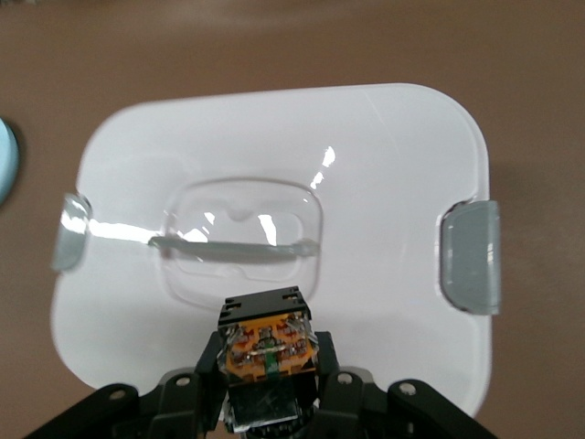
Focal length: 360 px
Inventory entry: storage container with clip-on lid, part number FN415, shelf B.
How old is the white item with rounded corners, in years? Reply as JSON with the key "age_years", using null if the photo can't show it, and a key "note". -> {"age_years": null, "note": "The photo can't show how old it is."}
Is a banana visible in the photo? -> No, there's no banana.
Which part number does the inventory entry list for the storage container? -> The part number listed is FN415.
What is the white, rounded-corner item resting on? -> It is resting on a plain brown surface.
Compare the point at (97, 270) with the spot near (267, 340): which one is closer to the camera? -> the spot near (267, 340)
